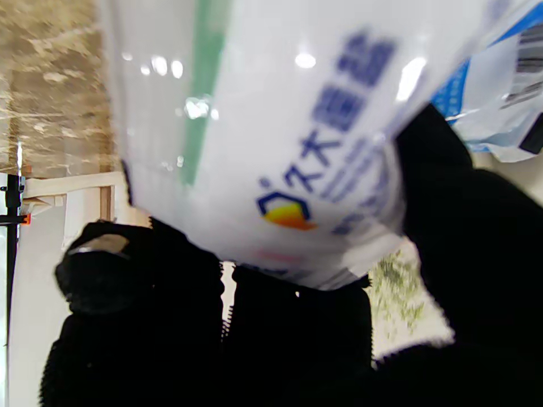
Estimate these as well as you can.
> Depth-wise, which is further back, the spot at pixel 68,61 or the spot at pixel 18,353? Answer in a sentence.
The spot at pixel 18,353 is more distant.
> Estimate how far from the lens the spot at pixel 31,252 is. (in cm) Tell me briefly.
Looks like 63.0 centimetres.
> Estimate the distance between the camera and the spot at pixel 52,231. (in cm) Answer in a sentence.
Its depth is about 61.9 centimetres.
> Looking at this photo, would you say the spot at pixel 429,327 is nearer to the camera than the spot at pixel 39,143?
no
